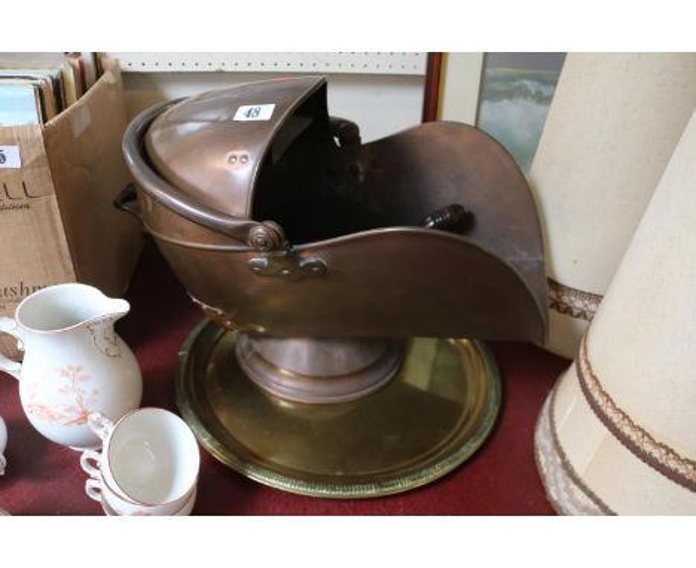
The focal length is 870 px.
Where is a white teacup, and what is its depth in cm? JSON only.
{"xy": [145, 457], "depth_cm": 78.4}
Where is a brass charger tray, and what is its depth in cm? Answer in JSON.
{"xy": [341, 430], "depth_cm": 85.9}
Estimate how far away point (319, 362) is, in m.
0.879
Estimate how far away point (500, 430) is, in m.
0.884
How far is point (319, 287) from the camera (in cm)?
75.8
